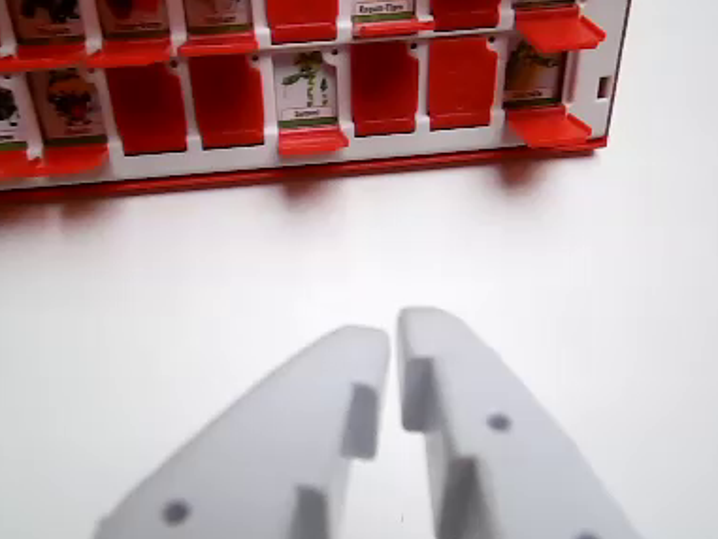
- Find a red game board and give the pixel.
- 227,4
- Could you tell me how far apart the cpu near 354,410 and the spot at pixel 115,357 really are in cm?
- The camera can't see the cpu from here.
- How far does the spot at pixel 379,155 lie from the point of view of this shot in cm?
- Roughly 28 cm.
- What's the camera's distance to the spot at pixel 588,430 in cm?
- Roughly 24 cm.
